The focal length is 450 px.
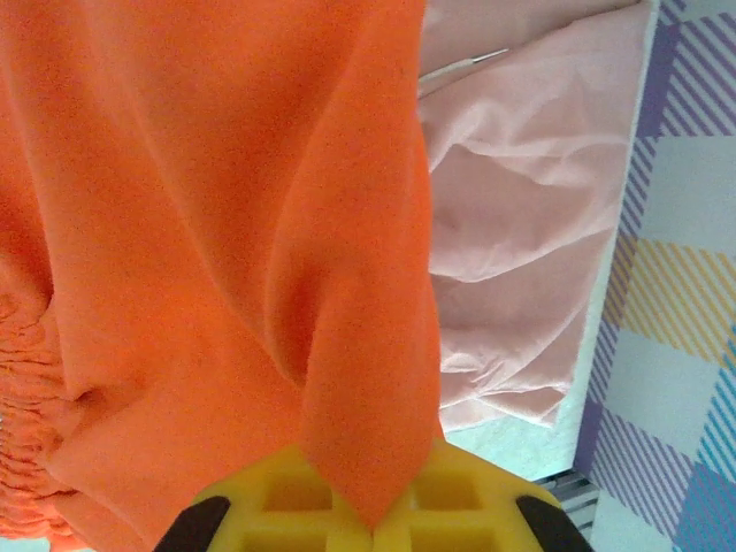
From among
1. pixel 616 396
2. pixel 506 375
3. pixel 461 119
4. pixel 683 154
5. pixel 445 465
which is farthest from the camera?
pixel 616 396

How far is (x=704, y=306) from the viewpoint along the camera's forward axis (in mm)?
360

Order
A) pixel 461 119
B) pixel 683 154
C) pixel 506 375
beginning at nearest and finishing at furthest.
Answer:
pixel 461 119, pixel 506 375, pixel 683 154

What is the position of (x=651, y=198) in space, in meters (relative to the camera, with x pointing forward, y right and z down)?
(0.391, 0.252, -0.069)

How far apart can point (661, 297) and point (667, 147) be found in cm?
12.7

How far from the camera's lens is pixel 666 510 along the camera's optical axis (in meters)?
0.40

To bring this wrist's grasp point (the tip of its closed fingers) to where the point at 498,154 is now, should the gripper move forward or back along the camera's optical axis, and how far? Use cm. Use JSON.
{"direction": "forward", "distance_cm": 16.1}

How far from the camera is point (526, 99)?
0.24 metres

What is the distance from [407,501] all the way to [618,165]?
307 mm

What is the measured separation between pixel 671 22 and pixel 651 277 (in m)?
0.21

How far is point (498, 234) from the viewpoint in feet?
0.87

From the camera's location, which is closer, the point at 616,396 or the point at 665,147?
the point at 665,147

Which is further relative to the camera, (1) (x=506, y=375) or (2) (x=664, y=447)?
(2) (x=664, y=447)

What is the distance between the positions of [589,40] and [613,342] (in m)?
0.29

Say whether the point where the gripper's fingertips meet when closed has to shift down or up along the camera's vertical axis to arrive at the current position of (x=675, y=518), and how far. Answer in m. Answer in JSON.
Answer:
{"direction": "down", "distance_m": 0.178}

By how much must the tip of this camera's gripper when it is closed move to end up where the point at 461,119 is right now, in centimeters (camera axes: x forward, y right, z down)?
(14.1, 5.0, -11.7)

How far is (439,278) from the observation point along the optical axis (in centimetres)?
26.3

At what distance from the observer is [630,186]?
406 mm

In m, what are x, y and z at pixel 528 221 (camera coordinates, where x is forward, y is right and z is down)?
(0.272, 0.100, -0.034)

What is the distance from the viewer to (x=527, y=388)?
31.2cm

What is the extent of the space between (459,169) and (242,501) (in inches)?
8.90

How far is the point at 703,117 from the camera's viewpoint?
349mm

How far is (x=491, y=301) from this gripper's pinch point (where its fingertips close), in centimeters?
20.5

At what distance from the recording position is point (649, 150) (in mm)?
388

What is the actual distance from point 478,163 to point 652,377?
28.9 cm

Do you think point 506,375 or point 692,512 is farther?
point 692,512

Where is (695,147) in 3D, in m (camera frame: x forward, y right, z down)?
(0.356, 0.265, -0.103)
